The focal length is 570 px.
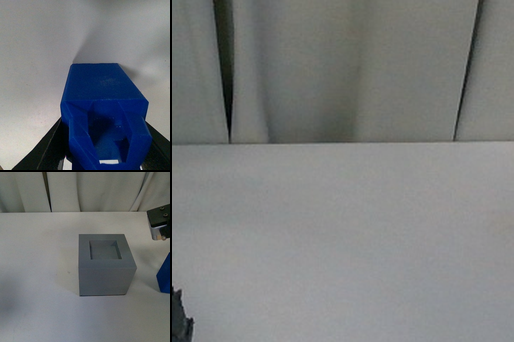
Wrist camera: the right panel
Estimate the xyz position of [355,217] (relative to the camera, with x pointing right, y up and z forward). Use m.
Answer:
(0.010, -0.036, 0.439)

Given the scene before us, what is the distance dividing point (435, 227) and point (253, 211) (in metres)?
0.141

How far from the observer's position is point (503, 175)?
0.496 metres

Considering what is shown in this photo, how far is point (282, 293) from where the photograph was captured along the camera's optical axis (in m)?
0.363

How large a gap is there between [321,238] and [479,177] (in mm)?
163

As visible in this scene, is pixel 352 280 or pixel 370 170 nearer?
pixel 352 280

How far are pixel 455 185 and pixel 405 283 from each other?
134 millimetres

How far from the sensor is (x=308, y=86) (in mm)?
510

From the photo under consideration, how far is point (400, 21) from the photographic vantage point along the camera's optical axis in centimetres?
46.6

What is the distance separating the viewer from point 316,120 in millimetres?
532

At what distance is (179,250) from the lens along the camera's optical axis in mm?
397

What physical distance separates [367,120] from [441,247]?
161 millimetres

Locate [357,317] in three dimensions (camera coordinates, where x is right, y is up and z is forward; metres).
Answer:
(0.009, -0.091, 0.347)

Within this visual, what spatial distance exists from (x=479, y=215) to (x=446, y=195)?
3.5 centimetres

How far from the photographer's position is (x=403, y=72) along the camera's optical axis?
49.3 cm

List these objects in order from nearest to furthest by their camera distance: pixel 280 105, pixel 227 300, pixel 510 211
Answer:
pixel 227 300 < pixel 510 211 < pixel 280 105

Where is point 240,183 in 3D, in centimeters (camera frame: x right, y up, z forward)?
(-8.5, -1.0, 47.4)

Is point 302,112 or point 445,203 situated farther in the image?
point 302,112

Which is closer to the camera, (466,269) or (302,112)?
(466,269)

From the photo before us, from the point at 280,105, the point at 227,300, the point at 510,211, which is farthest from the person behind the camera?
the point at 280,105

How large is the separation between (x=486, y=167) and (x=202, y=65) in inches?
10.31

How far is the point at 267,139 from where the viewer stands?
534mm

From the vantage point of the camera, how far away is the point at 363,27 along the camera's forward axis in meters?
0.478
